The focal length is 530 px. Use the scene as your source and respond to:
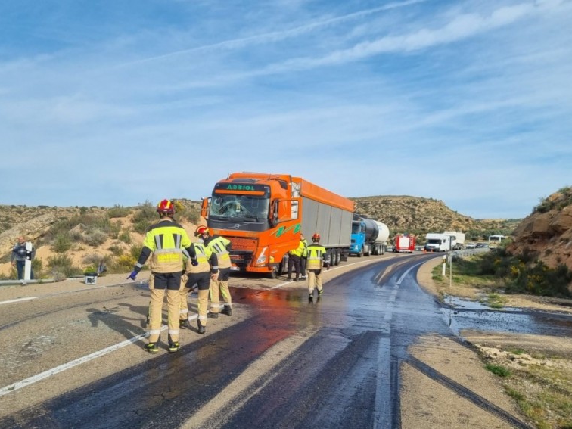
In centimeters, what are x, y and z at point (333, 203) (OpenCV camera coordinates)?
(253, -56, 2812)

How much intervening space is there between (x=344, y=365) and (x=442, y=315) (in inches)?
271

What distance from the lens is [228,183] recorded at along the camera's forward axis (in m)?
19.3

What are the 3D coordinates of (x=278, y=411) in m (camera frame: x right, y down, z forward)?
(-0.07, 1.97, 5.28)

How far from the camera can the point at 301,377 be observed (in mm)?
6595

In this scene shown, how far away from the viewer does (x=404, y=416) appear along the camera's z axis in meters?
5.34

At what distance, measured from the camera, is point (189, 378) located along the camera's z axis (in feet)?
20.6

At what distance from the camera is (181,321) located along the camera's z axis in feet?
31.7

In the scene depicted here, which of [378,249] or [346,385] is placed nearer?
[346,385]

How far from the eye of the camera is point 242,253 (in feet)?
58.9

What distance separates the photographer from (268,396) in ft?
18.8

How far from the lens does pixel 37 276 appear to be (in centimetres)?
1904

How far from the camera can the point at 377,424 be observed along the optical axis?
16.6 ft

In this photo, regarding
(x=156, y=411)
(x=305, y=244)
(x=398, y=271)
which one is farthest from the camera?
(x=398, y=271)

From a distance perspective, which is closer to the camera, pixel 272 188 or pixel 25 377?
pixel 25 377

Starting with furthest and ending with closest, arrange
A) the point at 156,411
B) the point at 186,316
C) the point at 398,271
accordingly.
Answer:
1. the point at 398,271
2. the point at 186,316
3. the point at 156,411

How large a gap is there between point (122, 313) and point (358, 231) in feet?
109

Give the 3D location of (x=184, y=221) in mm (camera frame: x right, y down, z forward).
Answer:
(-7115, 483, 37279)

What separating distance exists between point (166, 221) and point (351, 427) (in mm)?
4277

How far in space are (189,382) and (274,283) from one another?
12.4 meters

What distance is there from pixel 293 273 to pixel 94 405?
1840 cm

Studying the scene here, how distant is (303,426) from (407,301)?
39.1 feet

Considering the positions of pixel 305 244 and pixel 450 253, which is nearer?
pixel 305 244
